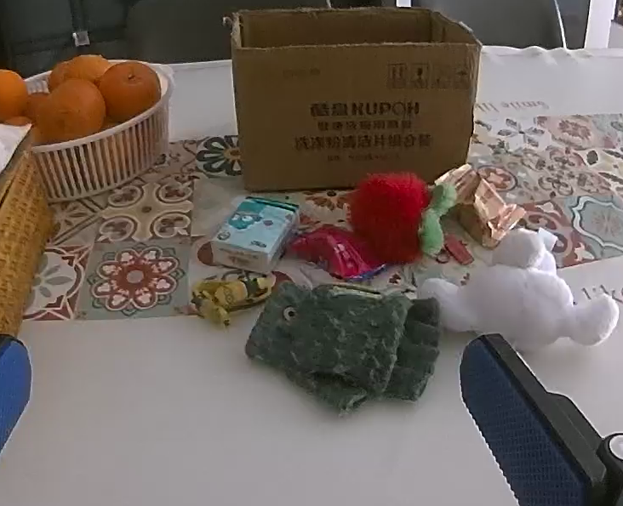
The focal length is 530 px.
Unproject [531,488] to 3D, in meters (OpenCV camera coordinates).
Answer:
(0.041, 0.043, 0.083)

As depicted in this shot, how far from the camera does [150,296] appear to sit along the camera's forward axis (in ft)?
1.35

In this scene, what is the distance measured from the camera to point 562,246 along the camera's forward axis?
456 mm

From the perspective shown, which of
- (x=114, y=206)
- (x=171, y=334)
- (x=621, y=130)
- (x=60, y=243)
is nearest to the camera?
(x=171, y=334)

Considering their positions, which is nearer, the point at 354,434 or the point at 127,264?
the point at 354,434

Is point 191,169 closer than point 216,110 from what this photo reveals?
Yes

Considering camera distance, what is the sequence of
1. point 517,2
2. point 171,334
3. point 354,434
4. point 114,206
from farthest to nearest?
point 517,2, point 114,206, point 171,334, point 354,434

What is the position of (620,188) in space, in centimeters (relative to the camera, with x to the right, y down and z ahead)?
(36.2, -6.3, 53.1)

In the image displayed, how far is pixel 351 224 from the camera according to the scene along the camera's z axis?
443mm

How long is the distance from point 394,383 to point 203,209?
0.875ft

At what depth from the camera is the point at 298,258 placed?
17.61 inches

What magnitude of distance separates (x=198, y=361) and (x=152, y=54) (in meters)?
0.66

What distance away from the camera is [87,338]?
1.222ft

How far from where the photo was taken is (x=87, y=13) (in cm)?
154.4

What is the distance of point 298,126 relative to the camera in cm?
47.5

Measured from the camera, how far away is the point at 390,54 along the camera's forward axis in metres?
0.43

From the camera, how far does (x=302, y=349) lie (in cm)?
34.3

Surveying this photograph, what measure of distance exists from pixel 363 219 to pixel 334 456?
196mm

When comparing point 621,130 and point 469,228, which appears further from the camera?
point 621,130

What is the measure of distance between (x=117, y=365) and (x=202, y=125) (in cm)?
38.4

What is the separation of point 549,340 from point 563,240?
0.16 meters

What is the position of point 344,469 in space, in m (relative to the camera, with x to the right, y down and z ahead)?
(0.023, 0.132, 0.300)

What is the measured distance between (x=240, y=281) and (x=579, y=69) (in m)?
0.79
